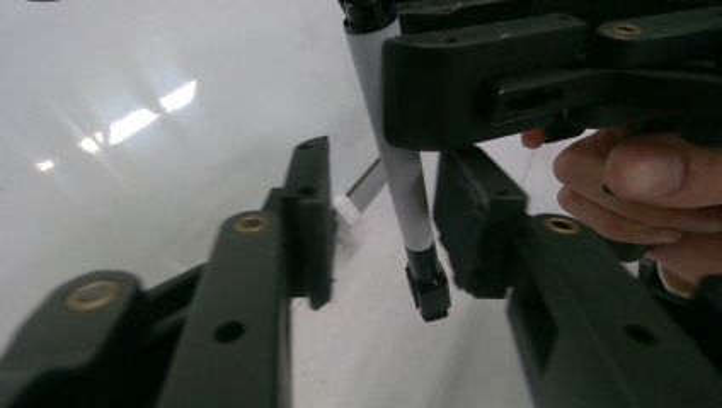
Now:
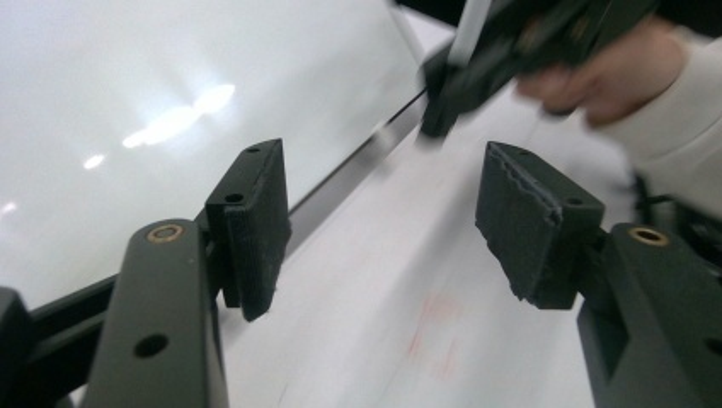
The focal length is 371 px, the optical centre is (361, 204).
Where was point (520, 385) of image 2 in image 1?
out of view
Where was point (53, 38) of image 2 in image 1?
out of view
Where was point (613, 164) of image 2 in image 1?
hidden
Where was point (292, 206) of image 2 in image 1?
hidden
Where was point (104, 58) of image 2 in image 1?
out of view
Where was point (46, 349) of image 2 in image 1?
on the gripper
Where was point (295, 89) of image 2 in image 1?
[226, 163]
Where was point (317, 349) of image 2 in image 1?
out of view
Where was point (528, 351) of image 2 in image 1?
out of view
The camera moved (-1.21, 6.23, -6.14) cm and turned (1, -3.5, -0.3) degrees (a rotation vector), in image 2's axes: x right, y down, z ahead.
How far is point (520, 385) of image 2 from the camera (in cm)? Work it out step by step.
In image 1: out of view, so can't triangulate
Depth ≈ 21.7 cm
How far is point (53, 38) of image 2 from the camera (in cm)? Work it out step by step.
In image 1: out of view, so can't triangulate
Depth ≈ 17.2 cm
